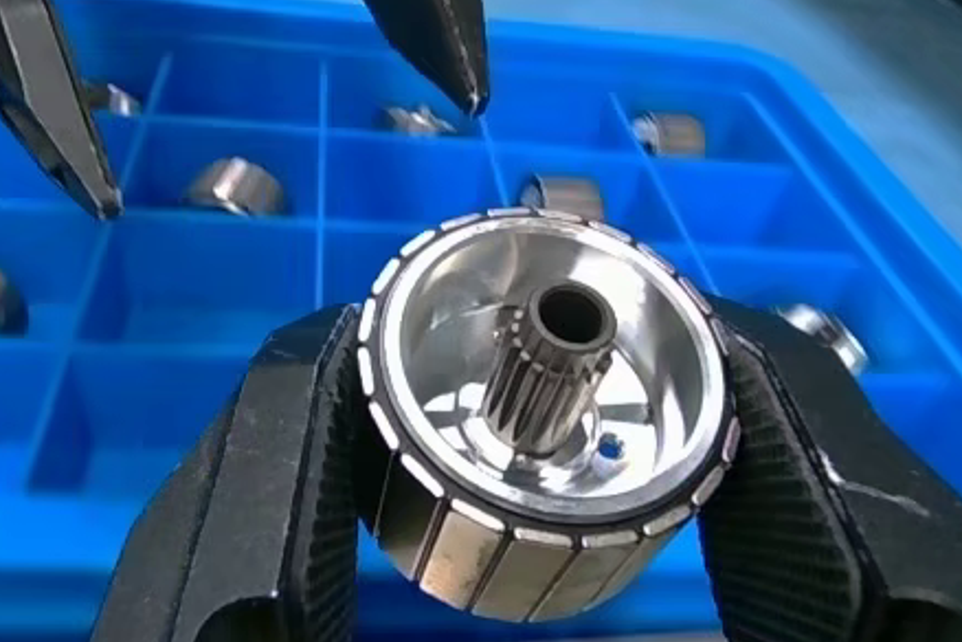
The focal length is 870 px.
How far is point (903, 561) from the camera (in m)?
0.060
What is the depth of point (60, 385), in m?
0.178
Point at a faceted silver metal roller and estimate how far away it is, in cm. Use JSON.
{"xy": [552, 425], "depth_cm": 8.0}
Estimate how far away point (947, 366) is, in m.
0.206
